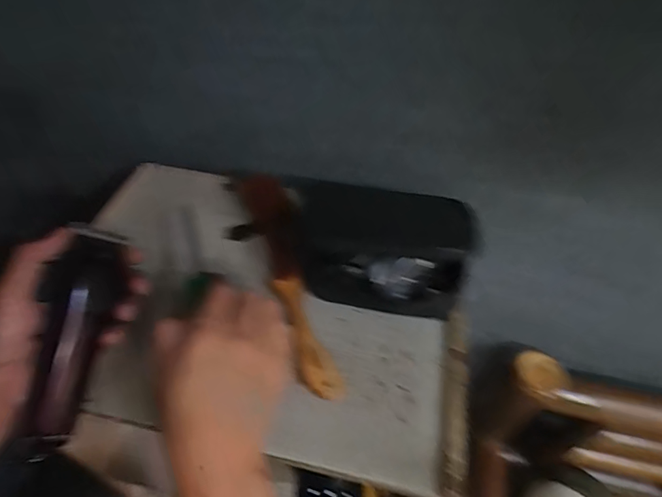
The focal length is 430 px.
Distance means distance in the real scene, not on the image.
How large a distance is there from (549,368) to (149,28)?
68.1cm

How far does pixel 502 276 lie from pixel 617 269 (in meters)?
0.149

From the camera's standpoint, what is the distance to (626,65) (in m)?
0.405

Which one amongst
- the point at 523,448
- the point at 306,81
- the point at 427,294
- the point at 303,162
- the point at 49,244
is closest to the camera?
the point at 49,244

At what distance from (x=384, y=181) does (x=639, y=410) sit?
531mm

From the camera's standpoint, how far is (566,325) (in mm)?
654

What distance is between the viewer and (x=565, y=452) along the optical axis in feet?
2.623

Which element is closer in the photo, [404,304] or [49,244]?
[49,244]

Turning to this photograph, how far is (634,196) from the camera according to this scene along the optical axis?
0.506m

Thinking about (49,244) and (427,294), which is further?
(427,294)

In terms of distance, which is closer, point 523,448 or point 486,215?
point 486,215

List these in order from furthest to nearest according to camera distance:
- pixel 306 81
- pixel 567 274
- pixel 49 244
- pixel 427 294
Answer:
1. pixel 567 274
2. pixel 306 81
3. pixel 427 294
4. pixel 49 244

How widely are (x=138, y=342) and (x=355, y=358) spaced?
19.3cm

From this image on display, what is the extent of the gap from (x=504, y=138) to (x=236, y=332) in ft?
1.199

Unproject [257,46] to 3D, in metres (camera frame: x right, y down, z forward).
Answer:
(-0.077, -0.214, 0.449)

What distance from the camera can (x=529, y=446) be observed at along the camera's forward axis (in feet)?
2.649

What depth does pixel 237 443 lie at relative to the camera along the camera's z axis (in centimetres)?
28.8

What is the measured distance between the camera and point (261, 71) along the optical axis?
48.8 centimetres

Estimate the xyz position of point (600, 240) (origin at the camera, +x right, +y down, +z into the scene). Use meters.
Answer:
(0.352, -0.011, 0.557)

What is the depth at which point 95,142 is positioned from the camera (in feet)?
1.798

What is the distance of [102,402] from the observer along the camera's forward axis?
0.352 m

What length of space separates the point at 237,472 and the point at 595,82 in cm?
47.2

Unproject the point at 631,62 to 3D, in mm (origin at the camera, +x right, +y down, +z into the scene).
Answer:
(285, -176, 403)
